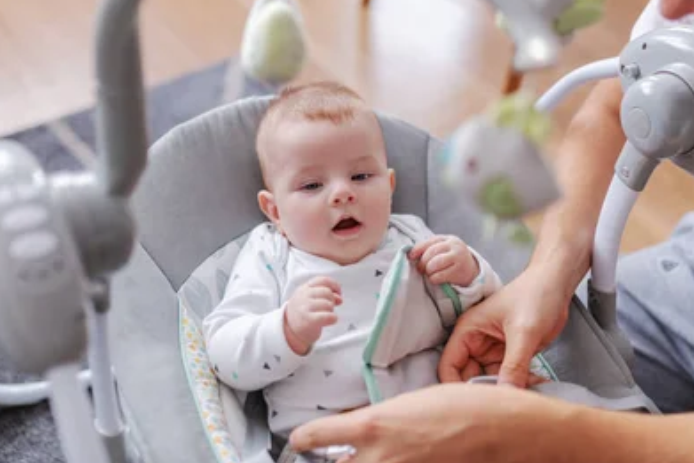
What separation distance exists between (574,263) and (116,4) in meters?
0.69

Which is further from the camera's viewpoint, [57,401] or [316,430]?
[316,430]

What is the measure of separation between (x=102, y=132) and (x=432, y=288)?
0.62m

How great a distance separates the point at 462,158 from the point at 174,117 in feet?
5.25

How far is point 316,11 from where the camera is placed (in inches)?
102

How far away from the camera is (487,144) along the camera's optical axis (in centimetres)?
68

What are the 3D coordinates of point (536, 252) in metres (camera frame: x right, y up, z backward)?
(0.21, -0.02, -1.24)

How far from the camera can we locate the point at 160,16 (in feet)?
8.30

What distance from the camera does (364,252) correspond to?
1351mm

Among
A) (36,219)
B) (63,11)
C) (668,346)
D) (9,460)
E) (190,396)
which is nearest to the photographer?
(36,219)

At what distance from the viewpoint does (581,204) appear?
49.4 inches

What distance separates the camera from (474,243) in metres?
1.43

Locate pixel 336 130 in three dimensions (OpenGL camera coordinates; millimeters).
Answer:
(-13, 119, -1322)

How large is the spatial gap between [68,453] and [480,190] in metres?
0.33

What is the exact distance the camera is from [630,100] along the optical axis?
1069 millimetres

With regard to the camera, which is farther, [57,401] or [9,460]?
[9,460]

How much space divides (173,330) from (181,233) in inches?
6.8

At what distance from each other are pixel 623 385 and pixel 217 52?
1.48m

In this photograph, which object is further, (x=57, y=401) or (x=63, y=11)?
(x=63, y=11)

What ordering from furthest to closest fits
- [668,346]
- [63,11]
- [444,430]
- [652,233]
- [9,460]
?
[63,11] > [652,233] > [9,460] > [668,346] > [444,430]

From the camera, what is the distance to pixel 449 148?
2.30 feet

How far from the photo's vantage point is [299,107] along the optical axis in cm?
135

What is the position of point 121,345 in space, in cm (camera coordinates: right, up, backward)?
(-23, -12, -117)
